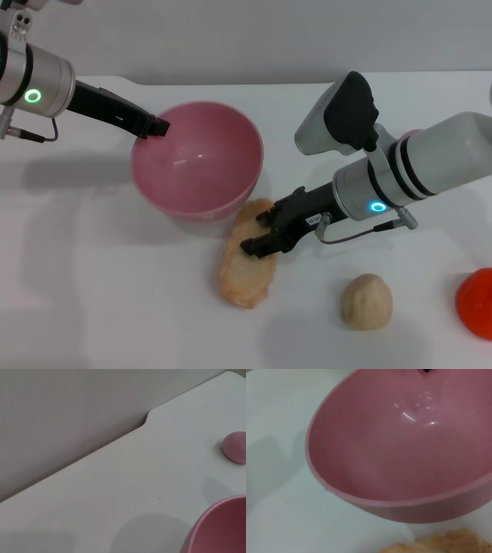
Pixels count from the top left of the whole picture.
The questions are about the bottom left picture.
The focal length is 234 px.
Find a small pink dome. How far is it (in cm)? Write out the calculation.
Pixel: (235, 446)
Opposite edges: (233, 432), (233, 461)
Size in pixels = 461 - 432 = 29 px
True size ~ 5.7 cm
Distance = focal length * true size / size in pixels = 234 * 5.7 / 29 = 46.0 cm
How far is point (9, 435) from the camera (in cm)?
29.0
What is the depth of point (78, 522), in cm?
32.6
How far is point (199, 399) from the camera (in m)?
0.58
